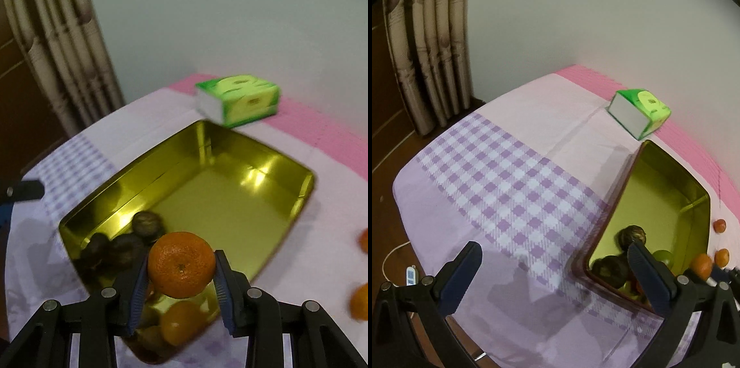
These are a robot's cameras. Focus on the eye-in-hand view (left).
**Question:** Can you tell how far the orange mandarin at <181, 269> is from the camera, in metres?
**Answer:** approximately 0.097 m

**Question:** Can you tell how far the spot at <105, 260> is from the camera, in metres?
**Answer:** approximately 0.179 m

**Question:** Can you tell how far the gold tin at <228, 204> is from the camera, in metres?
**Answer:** approximately 0.229 m

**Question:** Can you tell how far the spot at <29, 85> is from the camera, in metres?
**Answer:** approximately 0.736 m

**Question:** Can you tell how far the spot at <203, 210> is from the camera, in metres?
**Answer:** approximately 0.228 m

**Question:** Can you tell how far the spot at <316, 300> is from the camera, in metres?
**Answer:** approximately 0.139 m

